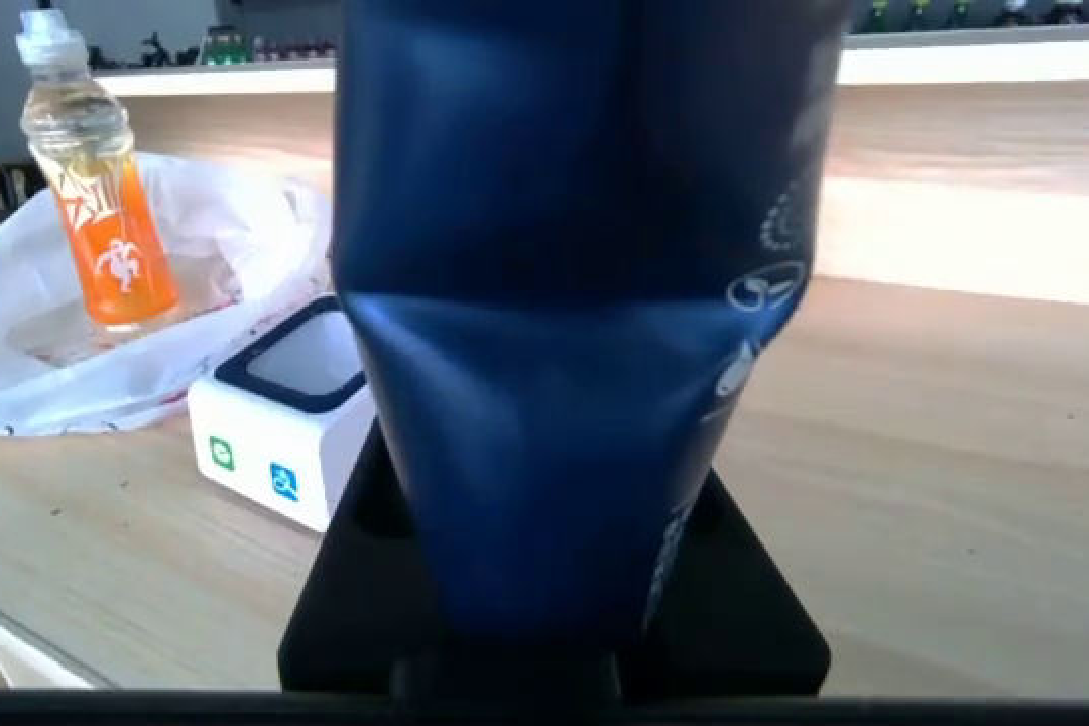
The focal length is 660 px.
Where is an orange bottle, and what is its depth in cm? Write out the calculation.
Position in the image: (73, 117)
Opposite edges: (50, 180), (131, 151)
Apparent size = sqrt((131 - 50)^2 + (180 - 151)^2) = 86 px
Physical size: about 5.9 cm
Depth = focal length * physical size / apparent size = 660 * 5.9 / 86 = 45.3 cm
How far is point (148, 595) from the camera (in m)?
0.29
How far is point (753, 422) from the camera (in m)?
0.38
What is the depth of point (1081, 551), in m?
0.28
